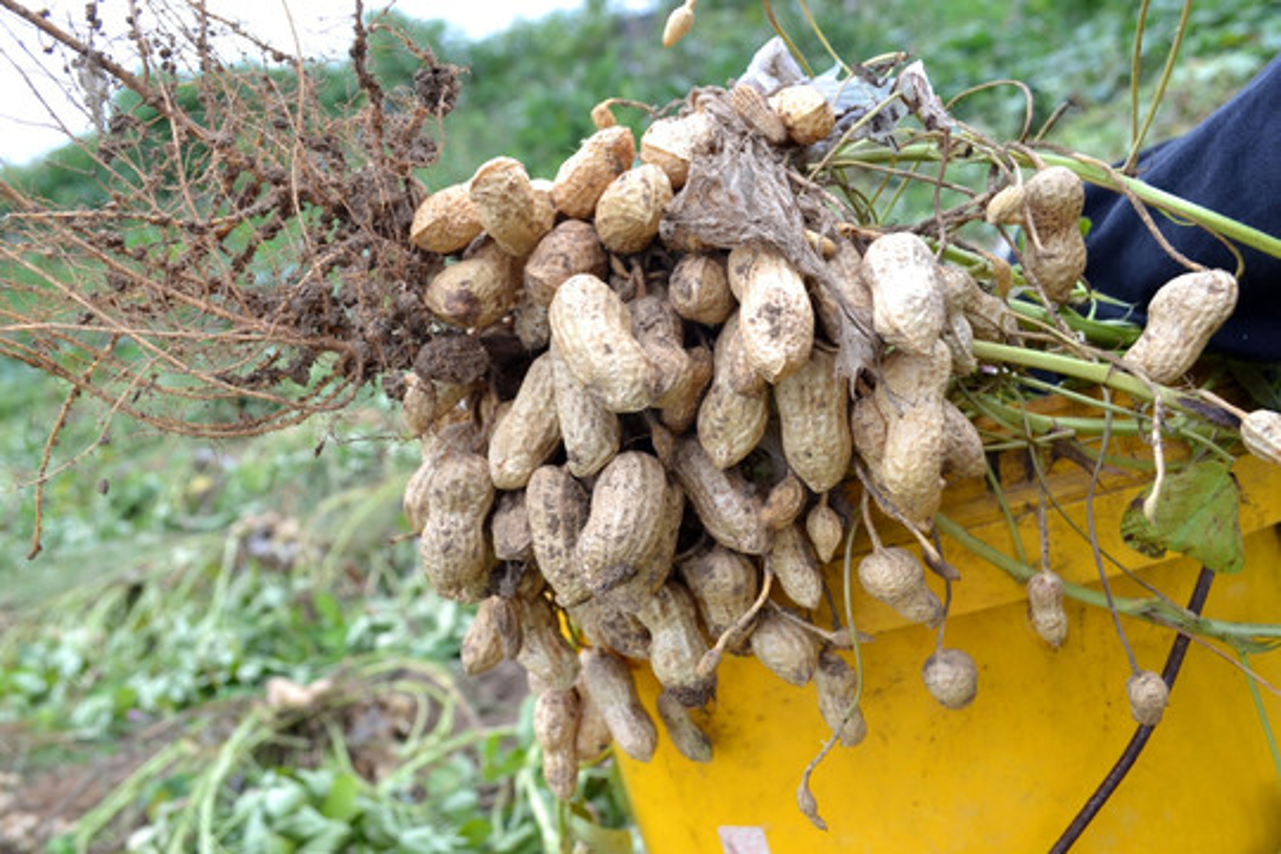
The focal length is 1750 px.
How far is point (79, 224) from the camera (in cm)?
46.7
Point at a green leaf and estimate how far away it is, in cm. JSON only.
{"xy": [1192, 518], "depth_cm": 41.9}
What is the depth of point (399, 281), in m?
0.446
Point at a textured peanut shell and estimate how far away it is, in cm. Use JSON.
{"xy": [731, 406], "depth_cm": 41.1}
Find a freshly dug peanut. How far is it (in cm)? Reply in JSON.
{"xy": [914, 430], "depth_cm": 40.2}
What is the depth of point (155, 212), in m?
0.464
